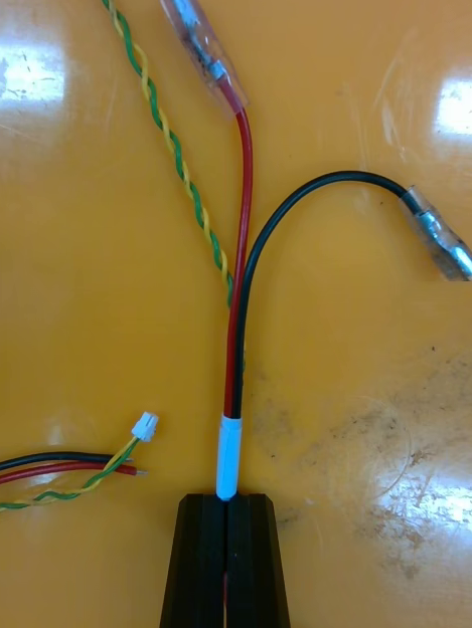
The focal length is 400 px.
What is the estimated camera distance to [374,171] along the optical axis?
8.0 cm

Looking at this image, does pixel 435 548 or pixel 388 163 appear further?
pixel 435 548

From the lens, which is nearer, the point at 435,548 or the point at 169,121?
the point at 169,121

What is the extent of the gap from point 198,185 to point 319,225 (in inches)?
1.03

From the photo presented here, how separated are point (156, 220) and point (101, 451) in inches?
2.24

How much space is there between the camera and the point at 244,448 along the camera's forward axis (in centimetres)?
9.6

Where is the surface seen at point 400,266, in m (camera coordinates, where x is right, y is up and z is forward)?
(0.035, 0.010, 0.085)

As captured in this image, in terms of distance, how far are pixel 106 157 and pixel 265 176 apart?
32 mm

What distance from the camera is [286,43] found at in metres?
0.073

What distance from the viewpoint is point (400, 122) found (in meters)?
0.078

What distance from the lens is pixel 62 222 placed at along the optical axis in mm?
81

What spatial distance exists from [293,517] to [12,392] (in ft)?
0.249

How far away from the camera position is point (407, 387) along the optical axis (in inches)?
3.67

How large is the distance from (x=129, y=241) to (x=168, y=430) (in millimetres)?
45

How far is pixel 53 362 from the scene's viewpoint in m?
0.089

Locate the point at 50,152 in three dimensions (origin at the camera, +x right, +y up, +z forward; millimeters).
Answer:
(-37, 32, 77)

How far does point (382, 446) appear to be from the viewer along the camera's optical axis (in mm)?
97

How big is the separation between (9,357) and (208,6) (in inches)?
3.24

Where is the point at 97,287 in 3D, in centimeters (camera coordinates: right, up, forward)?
(-3.0, 0.6, 8.5)

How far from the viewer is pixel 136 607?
10.9 centimetres

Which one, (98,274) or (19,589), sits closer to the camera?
(98,274)
